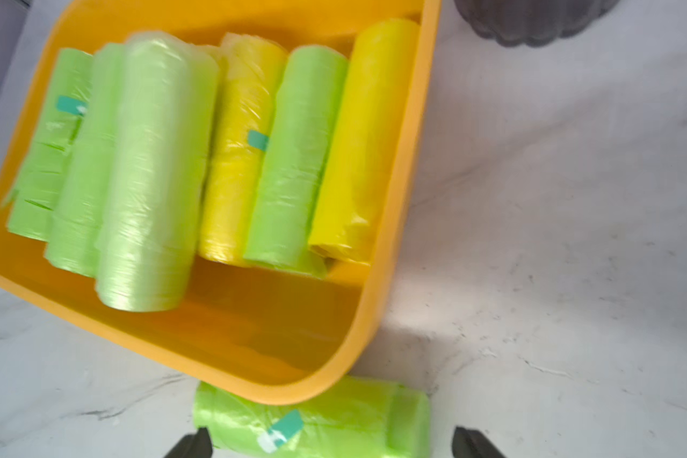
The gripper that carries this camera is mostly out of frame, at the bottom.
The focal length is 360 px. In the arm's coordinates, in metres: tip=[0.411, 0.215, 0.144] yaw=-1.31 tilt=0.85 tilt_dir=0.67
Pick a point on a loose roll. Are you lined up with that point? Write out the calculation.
Loose roll: at (321, 445)
Going straight down, the gripper lands at: (401, 418)
Error right in the image ≈ -0.038 m
Error up in the image ≈ -0.013 m
Image right, in the arm's axes = (cos(yaw), sin(yaw)) = (cos(-1.31), sin(-1.31)) = (0.258, -0.966)
Image up, in the arm's axes = (-sin(yaw), cos(yaw)) = (0.966, 0.258)
Move = error right · image right + error up · image up = -0.038 · (0.258, -0.966) + (-0.013) · (0.966, 0.258) = (-0.022, 0.033) m
Goal = tip + move = (0.411, 0.215) + (-0.022, 0.033) = (0.389, 0.248) m
Distance to move = √((-0.022)² + 0.033²) = 0.040 m
Lined up (within 0.02 m)? 0.040 ≥ 0.02, so no
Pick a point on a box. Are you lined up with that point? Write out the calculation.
Box: at (402, 211)
Going straight down, the gripper lands at: (401, 418)
Error right in the image ≈ 0.011 m
Error up in the image ≈ 0.082 m
Image right, in the arm's axes = (cos(yaw), sin(yaw)) = (cos(-1.31), sin(-1.31)) = (0.258, -0.966)
Image up, in the arm's axes = (-sin(yaw), cos(yaw)) = (0.966, 0.258)
Move = error right · image right + error up · image up = 0.011 · (0.258, -0.966) + 0.082 · (0.966, 0.258) = (0.082, 0.011) m
Goal = tip + move = (0.411, 0.215) + (0.082, 0.011) = (0.493, 0.226) m
Distance to move = √(0.082² + 0.011²) = 0.083 m
Lined up (within 0.02 m)? 0.083 ≥ 0.02, so no
